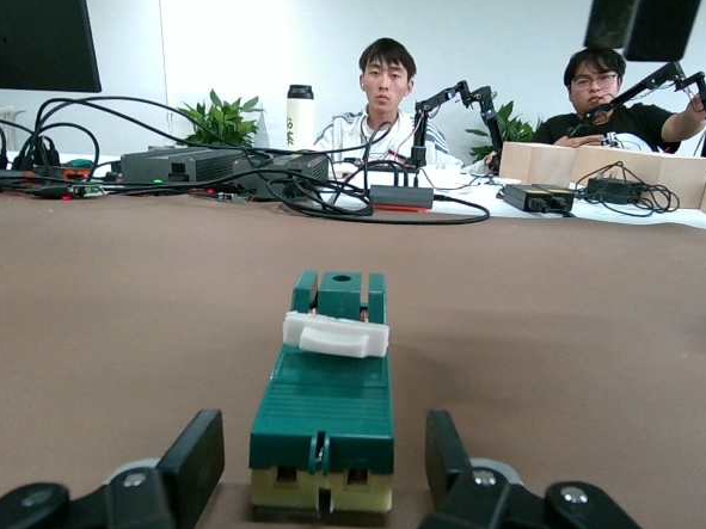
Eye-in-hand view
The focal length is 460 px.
Please tell me the depth of the switch near x=325, y=399 as seen from the camera. Round it. 15 centimetres
Say which is nearer to the lens: the point at x=45, y=403 or the point at x=431, y=221. the point at x=45, y=403
Compute the depth of the point at x=49, y=109 in camera coordinates. Round it. 74 centimetres
Along the viewing direction, how far away is the point at x=673, y=176? Round it. 82 centimetres
How far off is the point at x=634, y=420 from whoever took this picture? Round it. 19 centimetres
